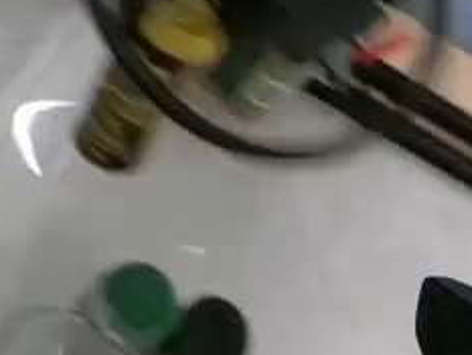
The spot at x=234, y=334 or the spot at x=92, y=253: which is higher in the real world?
the spot at x=234, y=334

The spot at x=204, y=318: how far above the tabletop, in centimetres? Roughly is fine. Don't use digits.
eleven centimetres

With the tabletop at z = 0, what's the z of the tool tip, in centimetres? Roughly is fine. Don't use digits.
thirty-three centimetres

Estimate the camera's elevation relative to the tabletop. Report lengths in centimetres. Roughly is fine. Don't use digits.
forty-two centimetres

